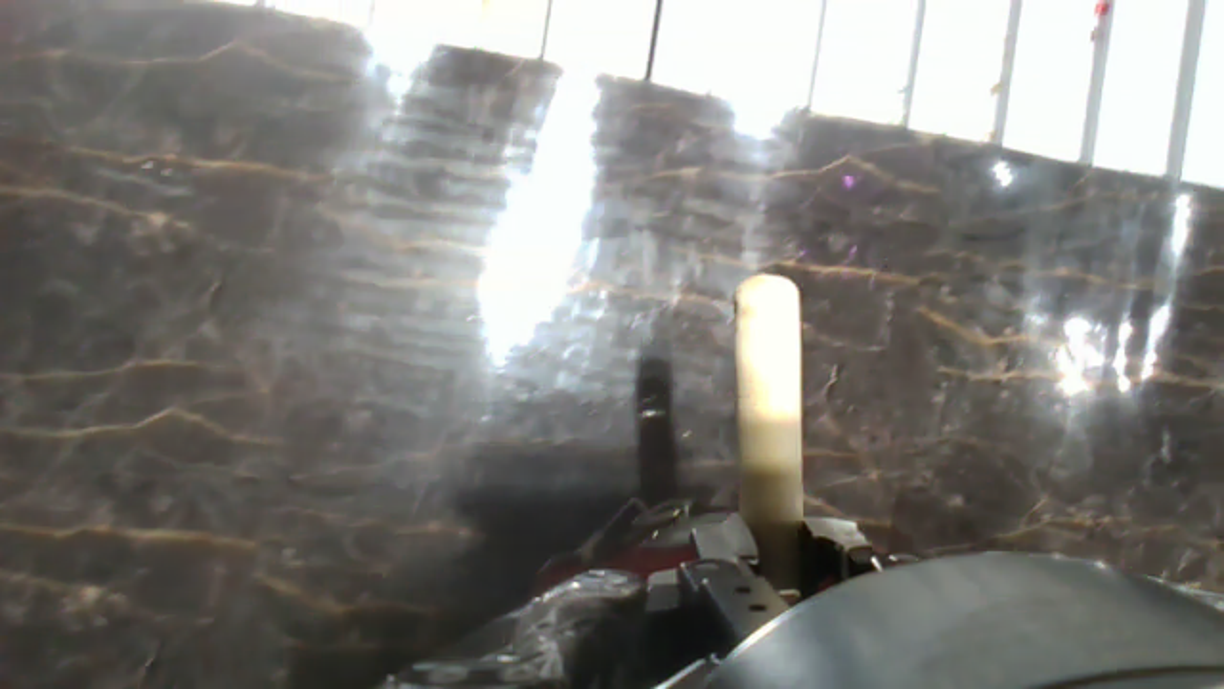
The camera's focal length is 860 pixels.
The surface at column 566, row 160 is 0.0cm above the table.
